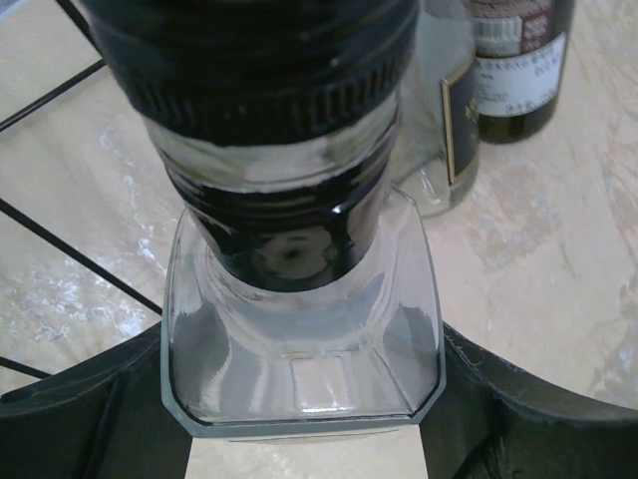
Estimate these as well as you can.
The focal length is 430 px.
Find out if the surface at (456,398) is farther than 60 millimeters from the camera yes
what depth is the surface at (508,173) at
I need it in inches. The camera is 14.2 inches from the surface at (508,173).
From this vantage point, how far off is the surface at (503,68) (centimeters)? Looks like 25.6 centimeters.
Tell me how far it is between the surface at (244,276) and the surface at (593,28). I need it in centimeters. 40.6 centimeters
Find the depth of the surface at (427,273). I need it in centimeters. Approximately 11.6 centimeters.
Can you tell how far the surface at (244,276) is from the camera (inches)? It's 4.0 inches away.
